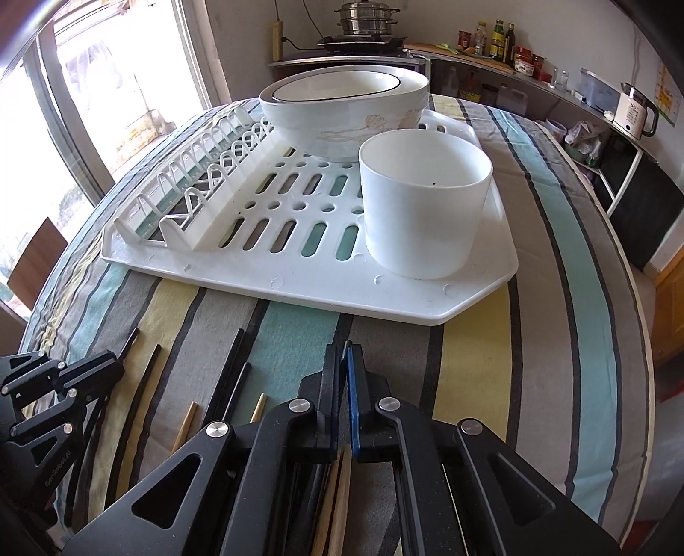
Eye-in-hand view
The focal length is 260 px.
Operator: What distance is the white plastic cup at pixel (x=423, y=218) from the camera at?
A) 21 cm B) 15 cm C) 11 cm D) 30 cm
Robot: C
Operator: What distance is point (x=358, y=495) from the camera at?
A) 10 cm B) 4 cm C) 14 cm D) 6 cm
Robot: A
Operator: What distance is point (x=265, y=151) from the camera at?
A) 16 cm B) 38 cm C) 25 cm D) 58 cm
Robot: C
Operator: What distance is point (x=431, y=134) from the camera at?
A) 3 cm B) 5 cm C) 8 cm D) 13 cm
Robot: D
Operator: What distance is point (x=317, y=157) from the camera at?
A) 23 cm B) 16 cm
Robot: A
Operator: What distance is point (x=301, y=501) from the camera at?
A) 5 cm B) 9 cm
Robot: B
